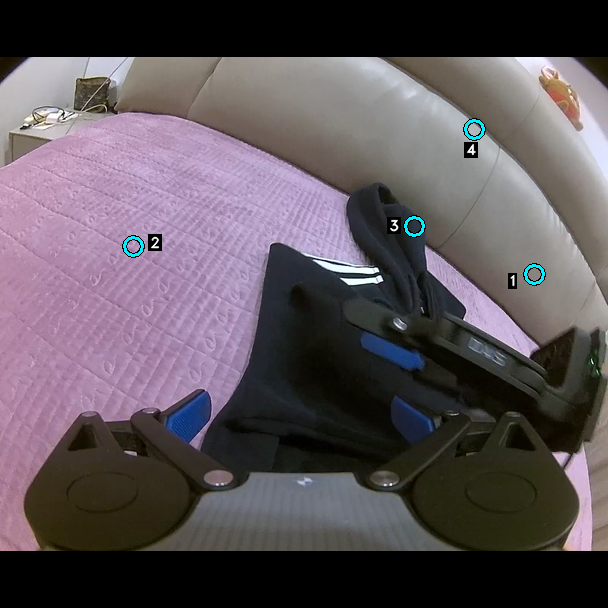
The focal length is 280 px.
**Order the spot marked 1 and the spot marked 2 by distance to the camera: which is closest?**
spot marked 2

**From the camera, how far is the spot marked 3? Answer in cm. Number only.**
47.6

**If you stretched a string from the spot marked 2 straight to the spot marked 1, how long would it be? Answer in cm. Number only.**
87.5

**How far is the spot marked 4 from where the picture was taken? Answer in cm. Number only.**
45.6

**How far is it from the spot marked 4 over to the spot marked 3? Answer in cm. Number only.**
32.6

